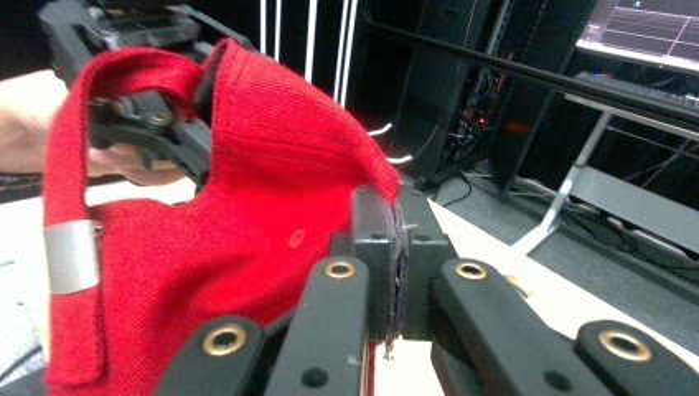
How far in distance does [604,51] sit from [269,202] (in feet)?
5.52

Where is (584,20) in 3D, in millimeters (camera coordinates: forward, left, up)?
(1358, -900, 676)

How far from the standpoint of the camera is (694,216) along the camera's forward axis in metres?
1.35

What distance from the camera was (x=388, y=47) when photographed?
1.62 meters

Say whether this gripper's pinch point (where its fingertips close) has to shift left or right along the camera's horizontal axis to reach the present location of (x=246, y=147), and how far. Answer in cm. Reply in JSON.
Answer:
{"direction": "left", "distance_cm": 4.1}

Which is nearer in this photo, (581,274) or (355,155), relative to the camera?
(355,155)

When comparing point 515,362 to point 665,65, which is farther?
point 665,65

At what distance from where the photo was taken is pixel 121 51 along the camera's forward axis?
13.9cm

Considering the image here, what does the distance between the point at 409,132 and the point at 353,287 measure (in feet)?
5.95

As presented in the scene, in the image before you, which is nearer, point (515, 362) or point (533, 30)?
point (515, 362)

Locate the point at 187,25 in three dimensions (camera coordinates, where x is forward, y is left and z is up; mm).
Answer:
(191, 87, 92)

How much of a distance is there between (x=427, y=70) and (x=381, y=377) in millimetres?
1483

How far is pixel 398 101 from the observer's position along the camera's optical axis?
5.631 ft

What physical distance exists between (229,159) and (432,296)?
0.07m

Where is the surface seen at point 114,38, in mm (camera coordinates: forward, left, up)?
(162, 107, 72)

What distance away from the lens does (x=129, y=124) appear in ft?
0.50

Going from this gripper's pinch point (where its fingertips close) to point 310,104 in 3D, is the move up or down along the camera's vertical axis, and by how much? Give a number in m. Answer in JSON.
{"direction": "up", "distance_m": 0.034}

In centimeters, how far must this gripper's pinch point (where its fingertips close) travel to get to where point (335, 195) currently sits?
2.0

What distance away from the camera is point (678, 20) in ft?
3.98

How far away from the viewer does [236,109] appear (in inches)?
4.11

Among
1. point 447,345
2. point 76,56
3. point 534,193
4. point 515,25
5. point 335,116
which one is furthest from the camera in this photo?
point 534,193

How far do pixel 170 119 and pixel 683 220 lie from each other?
1.85 meters

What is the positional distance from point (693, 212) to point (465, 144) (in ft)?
3.31

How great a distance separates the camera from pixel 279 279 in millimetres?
124

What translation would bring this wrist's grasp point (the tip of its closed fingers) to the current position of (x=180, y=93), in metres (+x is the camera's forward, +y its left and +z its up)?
(0.043, 0.082, 0.052)

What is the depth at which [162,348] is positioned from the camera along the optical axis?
0.10 m

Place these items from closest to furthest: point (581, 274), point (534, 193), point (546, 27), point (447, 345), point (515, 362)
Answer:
point (515, 362)
point (447, 345)
point (581, 274)
point (546, 27)
point (534, 193)
